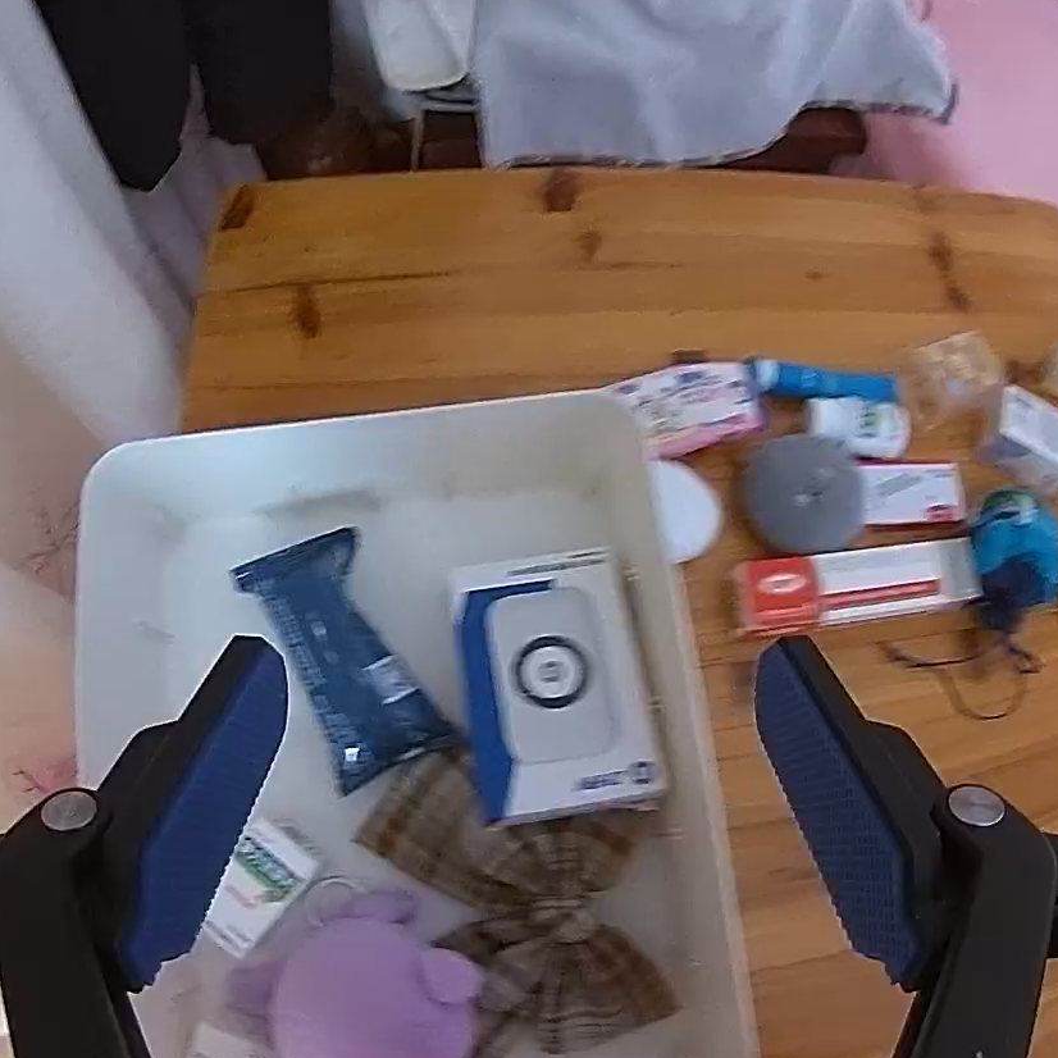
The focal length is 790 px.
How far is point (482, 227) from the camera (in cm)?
51.3
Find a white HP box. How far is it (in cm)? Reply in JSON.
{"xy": [564, 735], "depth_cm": 31.0}
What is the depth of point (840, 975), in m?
0.31
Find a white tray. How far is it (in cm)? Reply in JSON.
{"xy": [528, 474], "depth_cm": 40.1}
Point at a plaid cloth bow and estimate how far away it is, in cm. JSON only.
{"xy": [564, 977], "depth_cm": 29.1}
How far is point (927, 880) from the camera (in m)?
0.07
